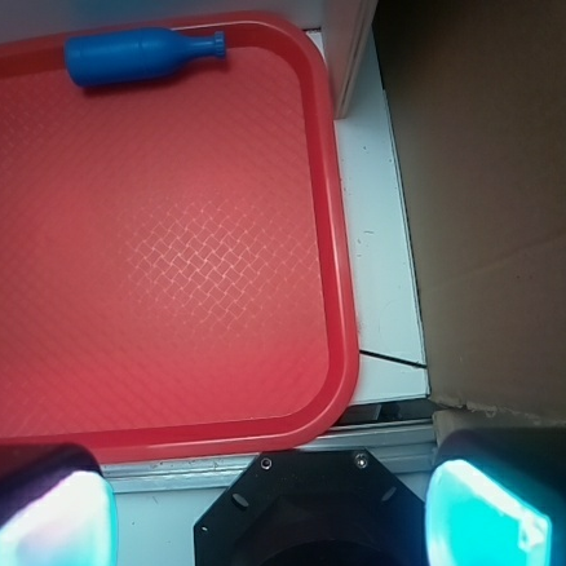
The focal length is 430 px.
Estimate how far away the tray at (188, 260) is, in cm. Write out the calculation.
Physical span ≈ 27.1 cm
Opposite edges: (86, 93), (115, 462)
Apparent span = √((115 - 86)² + (462 - 93)²) = 370 px
Depth = focal length × physical span / apparent span = 430 × 27.1 / 370 = 31.5 cm
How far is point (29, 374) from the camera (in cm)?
30.3
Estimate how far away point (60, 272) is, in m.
0.306
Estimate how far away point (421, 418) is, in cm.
30.2
